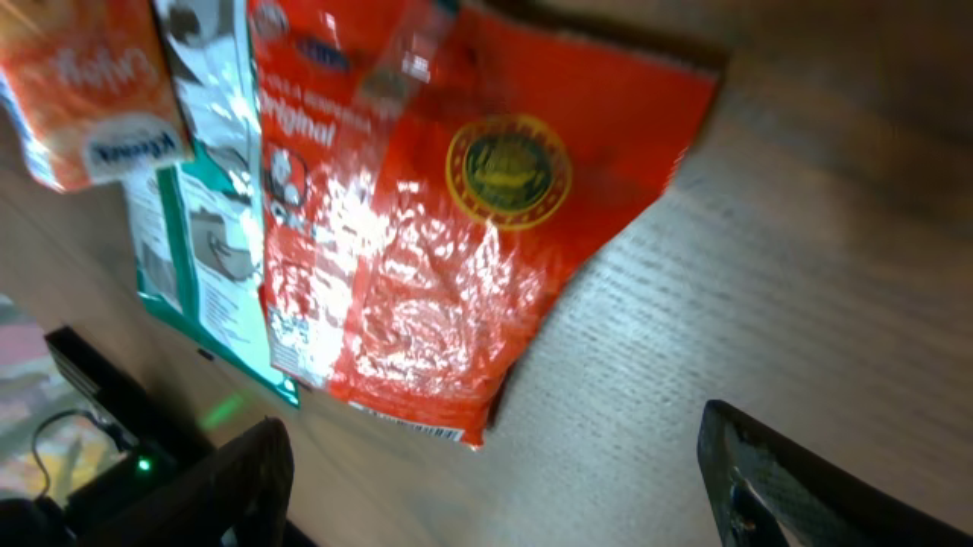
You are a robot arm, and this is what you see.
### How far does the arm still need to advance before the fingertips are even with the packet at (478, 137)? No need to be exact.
approx. 2 in

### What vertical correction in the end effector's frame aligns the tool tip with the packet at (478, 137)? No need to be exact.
2 in up

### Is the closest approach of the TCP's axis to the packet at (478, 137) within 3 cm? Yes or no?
no

